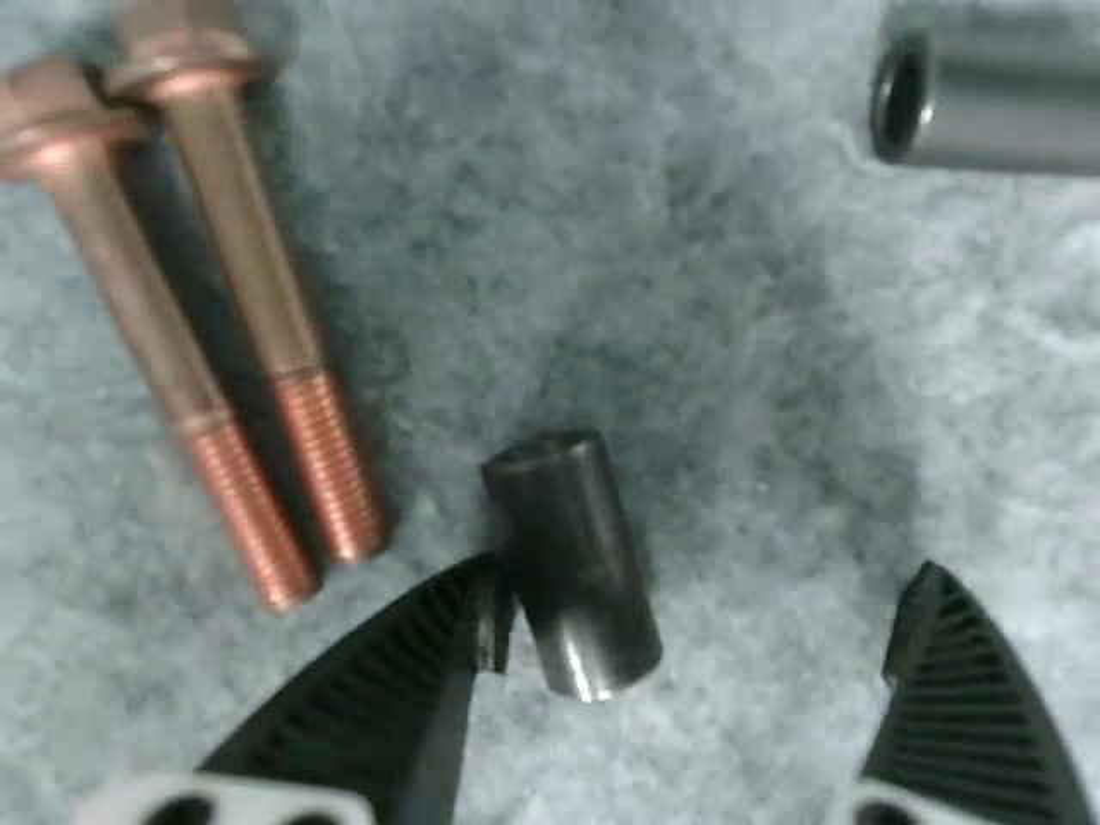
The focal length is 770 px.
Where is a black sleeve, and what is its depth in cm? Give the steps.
Location: (571, 564)
Edges: (529, 438), (615, 691)
Apparent size = sqrt((615 - 529)**2 + (691 - 438)**2) = 267 px
Physical size ~ 3.8 cm
Depth = focal length * physical size / apparent size = 770 * 3.8 / 267 = 11.0 cm
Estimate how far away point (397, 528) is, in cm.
11.7
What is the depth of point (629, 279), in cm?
11.3
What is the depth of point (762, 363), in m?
0.117
